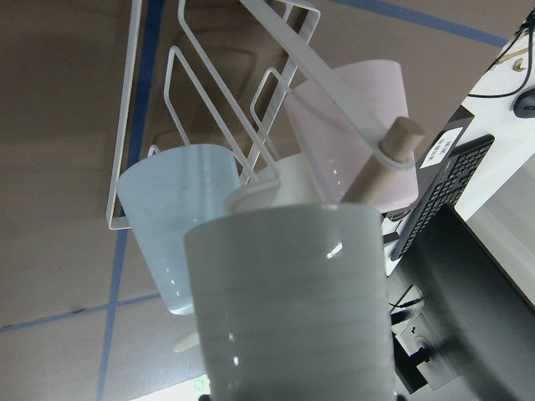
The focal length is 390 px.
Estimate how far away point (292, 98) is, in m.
0.234
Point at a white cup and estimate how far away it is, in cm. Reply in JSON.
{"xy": [288, 280], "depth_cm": 9.8}
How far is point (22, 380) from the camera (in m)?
0.520
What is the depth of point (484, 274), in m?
0.589
